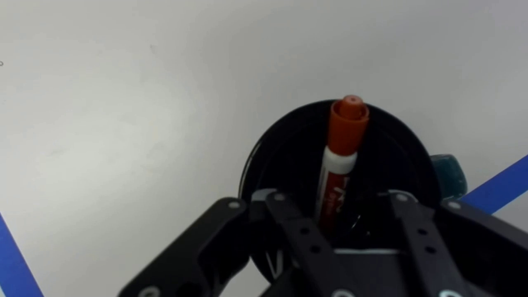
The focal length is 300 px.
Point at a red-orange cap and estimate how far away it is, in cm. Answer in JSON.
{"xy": [349, 109], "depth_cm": 13.7}
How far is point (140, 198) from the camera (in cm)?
23.8
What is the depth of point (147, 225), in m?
0.24
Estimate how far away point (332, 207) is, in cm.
17.3
